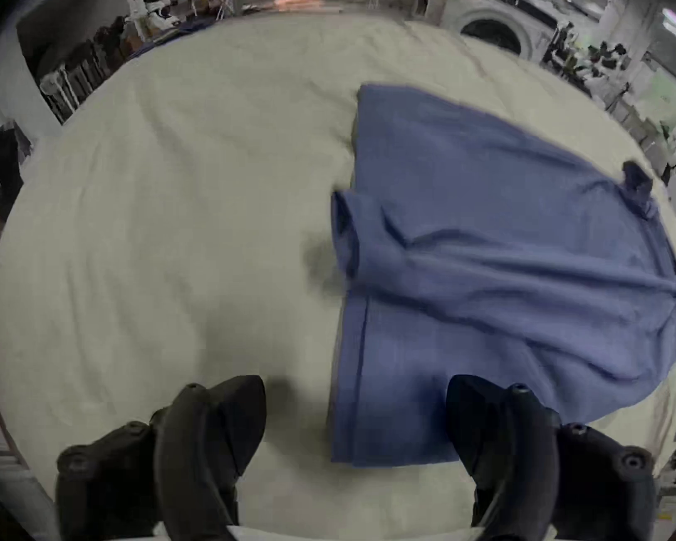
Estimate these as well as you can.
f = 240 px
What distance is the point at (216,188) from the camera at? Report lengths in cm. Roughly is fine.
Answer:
13 cm.
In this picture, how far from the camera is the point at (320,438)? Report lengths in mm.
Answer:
92 mm or so.
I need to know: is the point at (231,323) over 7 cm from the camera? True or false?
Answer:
True
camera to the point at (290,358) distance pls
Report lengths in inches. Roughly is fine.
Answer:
Around 4 in.
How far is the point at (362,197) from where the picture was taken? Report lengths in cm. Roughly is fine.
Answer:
Close to 12 cm.
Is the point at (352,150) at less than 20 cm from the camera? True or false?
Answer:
True
